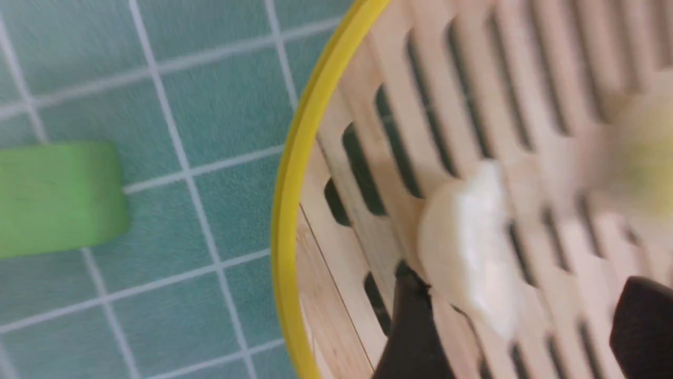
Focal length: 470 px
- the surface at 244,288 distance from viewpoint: 20.4 cm
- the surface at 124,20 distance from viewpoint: 18.0 cm
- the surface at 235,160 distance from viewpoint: 19.3 cm
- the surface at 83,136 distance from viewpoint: 18.6 cm
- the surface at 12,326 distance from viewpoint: 19.8 cm
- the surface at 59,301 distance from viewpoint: 19.8 cm
